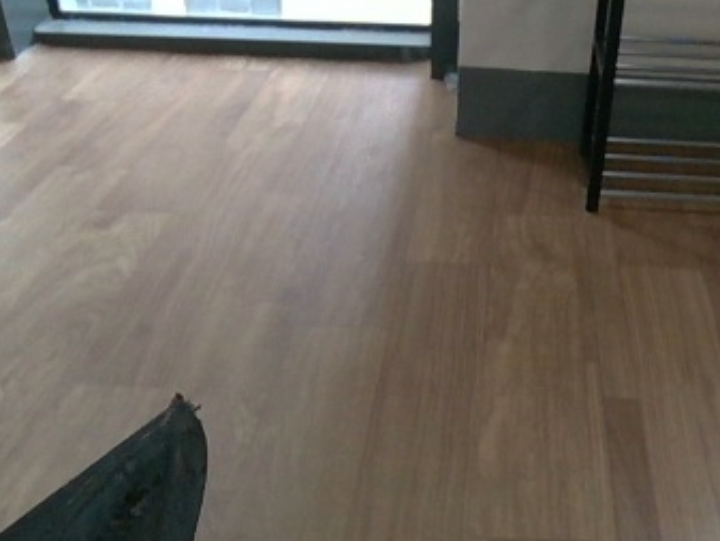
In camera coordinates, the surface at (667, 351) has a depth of 846 mm.
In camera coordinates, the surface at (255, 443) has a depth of 791 mm.
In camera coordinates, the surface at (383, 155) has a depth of 1254 mm.
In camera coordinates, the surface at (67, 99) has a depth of 1513 mm.
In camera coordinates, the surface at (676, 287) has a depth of 932 mm.
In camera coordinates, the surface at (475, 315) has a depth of 917 mm.
